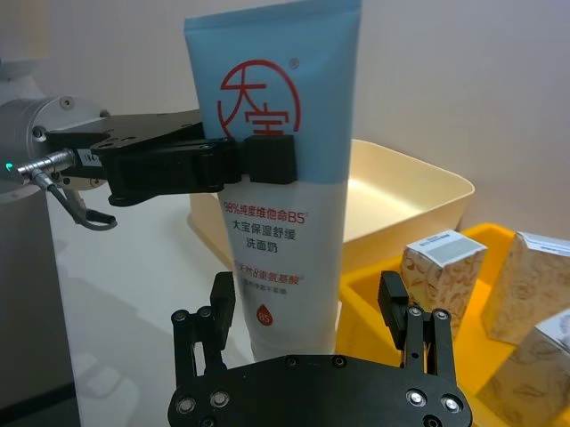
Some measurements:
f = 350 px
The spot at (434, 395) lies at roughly 108 millimetres from the camera.
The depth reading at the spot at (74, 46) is 591 millimetres.
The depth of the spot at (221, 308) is 151 millimetres.
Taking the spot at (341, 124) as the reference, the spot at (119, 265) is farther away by 259 millimetres.
